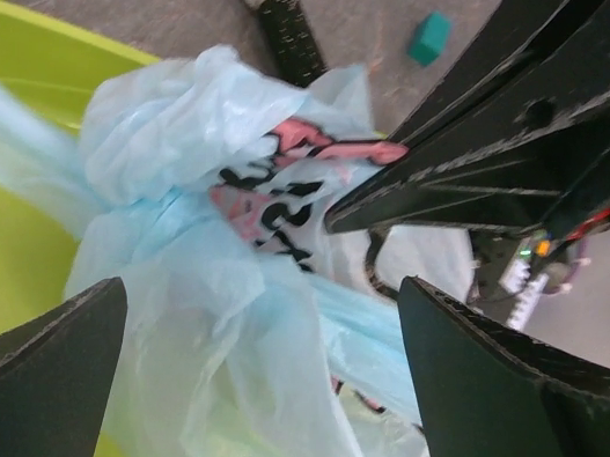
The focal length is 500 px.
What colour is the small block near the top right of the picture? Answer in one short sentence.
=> The small block is teal green.
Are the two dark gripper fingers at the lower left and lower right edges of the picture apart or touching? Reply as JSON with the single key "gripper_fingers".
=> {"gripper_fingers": "apart"}
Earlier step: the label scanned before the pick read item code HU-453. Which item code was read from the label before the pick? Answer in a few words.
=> Item code HU-453
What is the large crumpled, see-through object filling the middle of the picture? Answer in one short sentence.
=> It is a thin plastic bag.
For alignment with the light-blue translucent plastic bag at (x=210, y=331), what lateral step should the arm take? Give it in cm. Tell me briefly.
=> Approximately 1.9 centimeters to the left.
